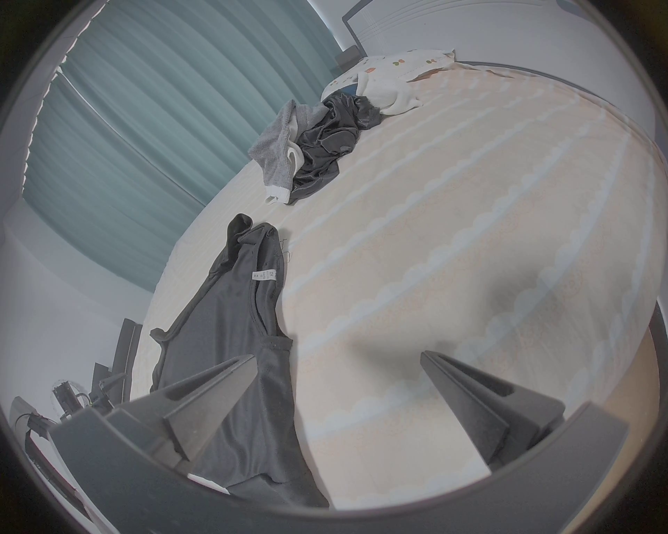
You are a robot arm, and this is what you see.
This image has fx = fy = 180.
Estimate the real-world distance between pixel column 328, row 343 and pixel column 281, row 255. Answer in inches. 5.8 in
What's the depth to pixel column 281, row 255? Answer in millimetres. 257 mm
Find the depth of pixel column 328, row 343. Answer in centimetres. 16.2 cm
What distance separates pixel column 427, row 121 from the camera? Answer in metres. 0.259 m
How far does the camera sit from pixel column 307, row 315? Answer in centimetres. 19.0 cm
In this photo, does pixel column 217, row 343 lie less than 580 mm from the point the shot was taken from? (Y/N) Y
